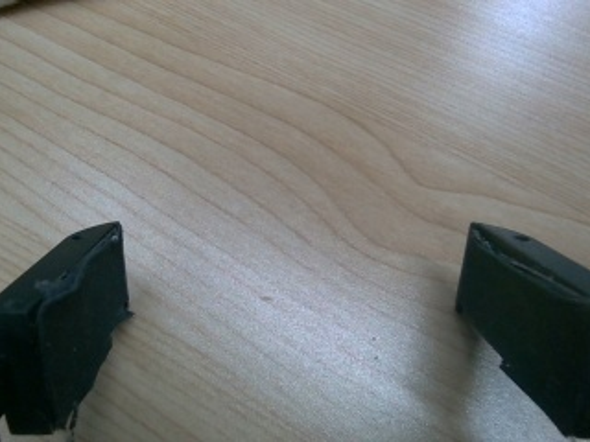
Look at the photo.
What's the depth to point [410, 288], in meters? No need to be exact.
0.11 m
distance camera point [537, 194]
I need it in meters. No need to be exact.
0.13 m
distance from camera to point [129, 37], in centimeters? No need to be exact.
14 cm
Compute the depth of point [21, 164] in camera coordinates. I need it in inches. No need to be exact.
5 in
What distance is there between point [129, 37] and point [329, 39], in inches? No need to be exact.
3 in
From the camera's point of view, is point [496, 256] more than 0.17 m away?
no
